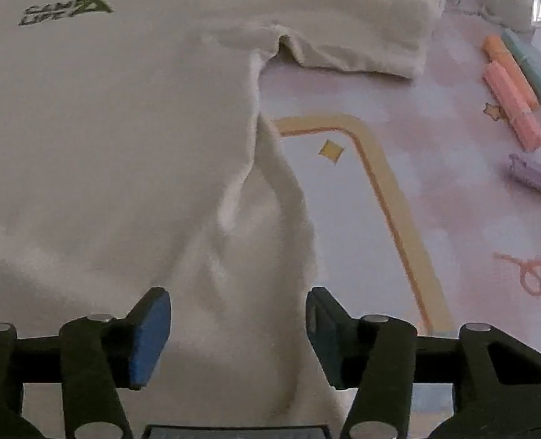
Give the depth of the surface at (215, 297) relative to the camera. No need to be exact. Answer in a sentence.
It's roughly 20 cm from the lens.
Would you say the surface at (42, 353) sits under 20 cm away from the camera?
Yes.
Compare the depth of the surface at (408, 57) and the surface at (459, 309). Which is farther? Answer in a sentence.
The farther one is the surface at (408, 57).
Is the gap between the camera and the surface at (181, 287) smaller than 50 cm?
Yes.
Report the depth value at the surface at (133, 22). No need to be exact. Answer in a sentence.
The surface at (133, 22) sits about 30 cm away.
